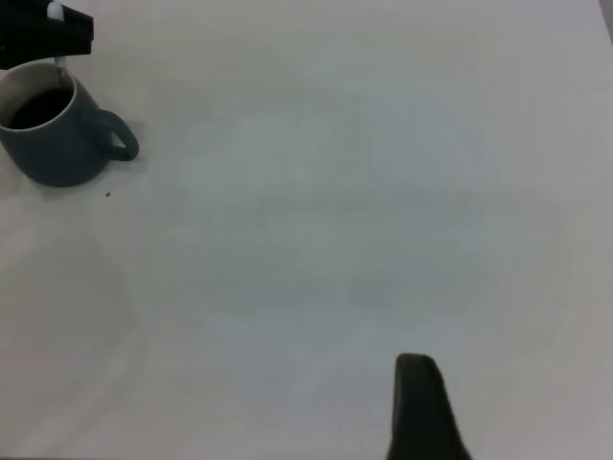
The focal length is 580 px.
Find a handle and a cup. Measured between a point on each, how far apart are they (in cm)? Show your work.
Handle: at (97, 119), depth ≈ 48.5 cm
Cup: at (56, 133), depth ≈ 46.1 cm
Difference in the image plane ≈ 2.9 cm
Depth difference = 48.5 - 46.1 = 2.4 cm
Straight-line distance = sqrt(difference in the image plane^2 + depth difference^2) = sqrt(2.9^2 + 2.4^2) = 3.8 cm
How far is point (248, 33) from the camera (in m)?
0.599
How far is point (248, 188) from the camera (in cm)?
50.9
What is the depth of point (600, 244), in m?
0.475
